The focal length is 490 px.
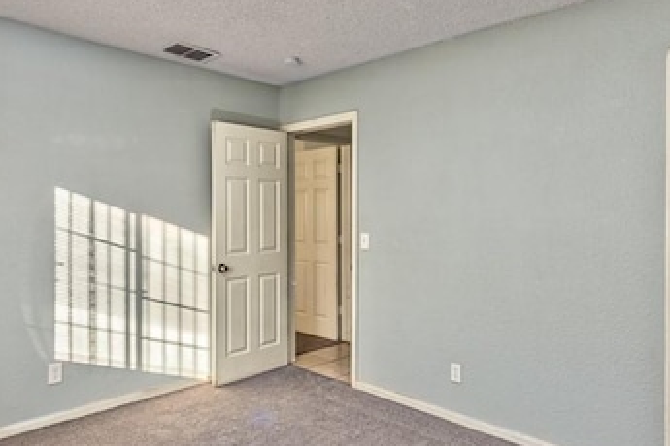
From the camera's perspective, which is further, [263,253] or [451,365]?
[263,253]

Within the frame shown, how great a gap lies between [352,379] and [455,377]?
86 centimetres

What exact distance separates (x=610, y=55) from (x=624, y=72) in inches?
4.7

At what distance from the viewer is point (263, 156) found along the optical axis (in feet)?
13.4

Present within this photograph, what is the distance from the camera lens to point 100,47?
125 inches

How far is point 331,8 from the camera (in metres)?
2.69

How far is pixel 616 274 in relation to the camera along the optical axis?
262cm

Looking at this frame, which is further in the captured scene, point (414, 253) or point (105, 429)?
point (414, 253)

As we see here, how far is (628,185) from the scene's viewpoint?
257cm

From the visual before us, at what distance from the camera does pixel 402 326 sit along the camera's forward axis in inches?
139

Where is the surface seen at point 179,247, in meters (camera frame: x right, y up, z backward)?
(-1.18, -0.18, -3.64)

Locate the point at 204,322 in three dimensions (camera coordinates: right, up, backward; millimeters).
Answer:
(-1023, -773, -3782)

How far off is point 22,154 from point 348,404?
2.65 m

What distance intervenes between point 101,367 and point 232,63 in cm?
233

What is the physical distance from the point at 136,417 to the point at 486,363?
2232 mm

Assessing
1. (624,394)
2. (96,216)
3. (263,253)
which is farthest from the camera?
(263,253)

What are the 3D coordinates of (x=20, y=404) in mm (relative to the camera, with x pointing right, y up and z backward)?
(-1886, -1082, -2842)

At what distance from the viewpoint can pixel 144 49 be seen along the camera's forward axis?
10.8 ft

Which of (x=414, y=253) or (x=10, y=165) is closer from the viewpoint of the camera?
(x=10, y=165)

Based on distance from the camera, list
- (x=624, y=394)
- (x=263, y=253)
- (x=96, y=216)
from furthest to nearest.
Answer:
(x=263, y=253), (x=96, y=216), (x=624, y=394)

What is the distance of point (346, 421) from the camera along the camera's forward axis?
3157mm

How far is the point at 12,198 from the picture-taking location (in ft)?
9.19

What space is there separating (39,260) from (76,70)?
123cm
